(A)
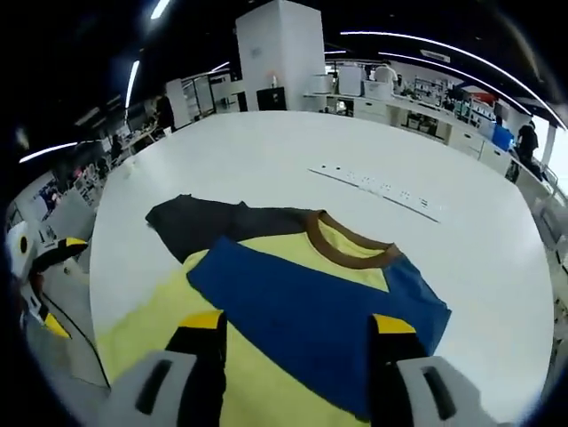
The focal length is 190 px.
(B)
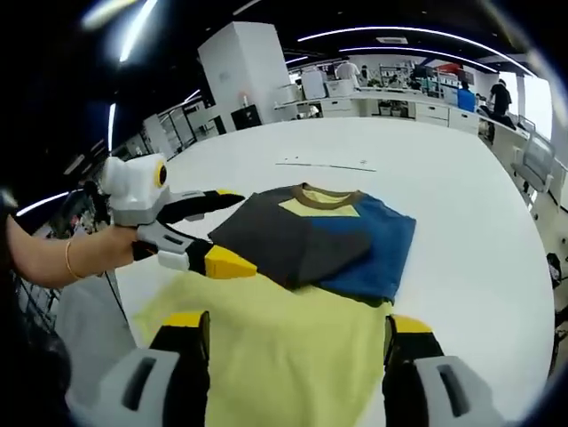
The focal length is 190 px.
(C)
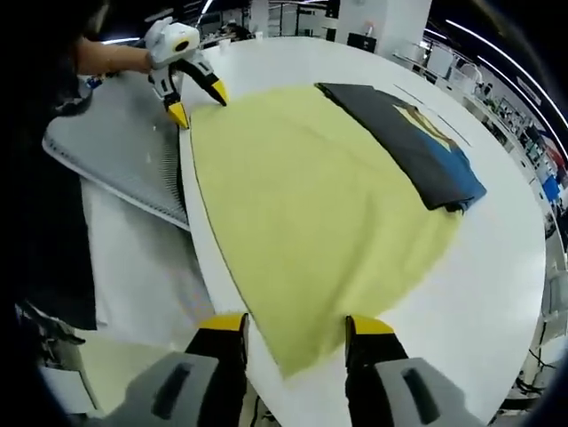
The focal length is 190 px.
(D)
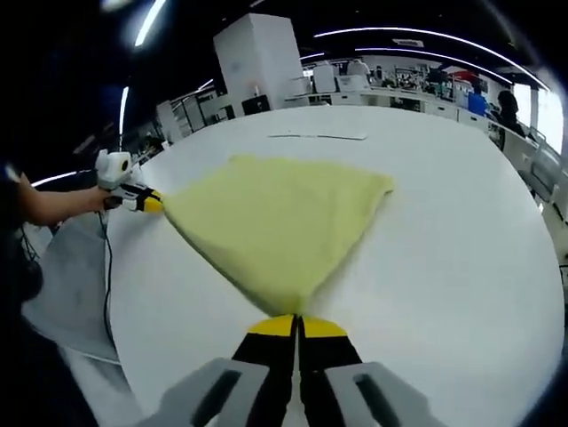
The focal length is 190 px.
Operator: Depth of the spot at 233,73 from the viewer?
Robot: ~2.190 meters.
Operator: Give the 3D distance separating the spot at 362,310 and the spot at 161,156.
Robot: ~1.508 meters.
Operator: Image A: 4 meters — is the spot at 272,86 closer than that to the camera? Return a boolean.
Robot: True
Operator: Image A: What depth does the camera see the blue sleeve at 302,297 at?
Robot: ~0.196 meters.
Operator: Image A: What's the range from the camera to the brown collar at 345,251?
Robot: ~0.236 meters.
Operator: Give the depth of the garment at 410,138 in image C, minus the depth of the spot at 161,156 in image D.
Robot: -0.833 meters.
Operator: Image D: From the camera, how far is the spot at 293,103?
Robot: ~2.530 meters.
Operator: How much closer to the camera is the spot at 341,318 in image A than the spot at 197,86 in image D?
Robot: 4.120 meters.
